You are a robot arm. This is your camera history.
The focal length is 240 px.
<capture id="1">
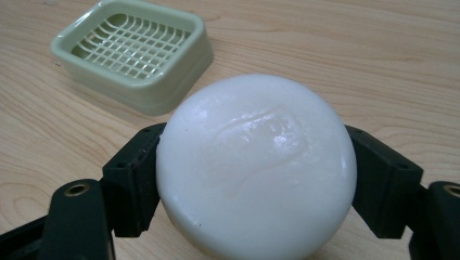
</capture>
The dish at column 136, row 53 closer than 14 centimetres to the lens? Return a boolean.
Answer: False
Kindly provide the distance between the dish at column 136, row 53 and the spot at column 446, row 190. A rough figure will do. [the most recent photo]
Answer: 22 centimetres
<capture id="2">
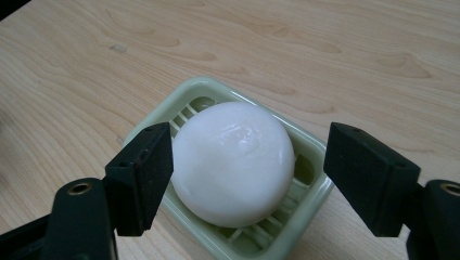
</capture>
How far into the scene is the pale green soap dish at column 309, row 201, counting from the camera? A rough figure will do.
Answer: 12 centimetres
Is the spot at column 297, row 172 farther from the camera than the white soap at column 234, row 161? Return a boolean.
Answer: True
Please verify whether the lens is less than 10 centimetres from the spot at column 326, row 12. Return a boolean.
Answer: False
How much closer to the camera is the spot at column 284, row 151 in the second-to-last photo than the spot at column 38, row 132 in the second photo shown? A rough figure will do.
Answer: 15 centimetres
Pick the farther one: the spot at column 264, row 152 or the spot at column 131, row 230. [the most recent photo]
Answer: The spot at column 264, row 152
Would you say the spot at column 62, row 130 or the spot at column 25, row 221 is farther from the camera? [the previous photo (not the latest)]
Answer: The spot at column 62, row 130
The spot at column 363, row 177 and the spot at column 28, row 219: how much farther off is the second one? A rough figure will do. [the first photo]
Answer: 8 centimetres
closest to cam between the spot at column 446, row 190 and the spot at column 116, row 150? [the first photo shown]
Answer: The spot at column 446, row 190
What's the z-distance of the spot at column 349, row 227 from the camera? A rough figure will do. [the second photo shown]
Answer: 14 centimetres
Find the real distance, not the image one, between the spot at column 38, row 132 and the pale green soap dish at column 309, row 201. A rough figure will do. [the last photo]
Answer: 24 centimetres
